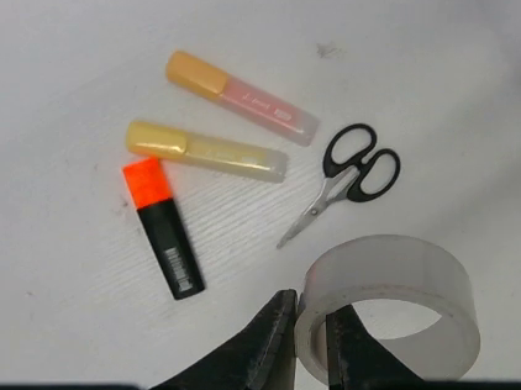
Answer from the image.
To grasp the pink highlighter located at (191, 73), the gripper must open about 2.3 cm.
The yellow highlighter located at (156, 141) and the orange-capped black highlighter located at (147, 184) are 3.2 cm apart.
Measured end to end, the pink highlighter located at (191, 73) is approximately 11.7 cm.
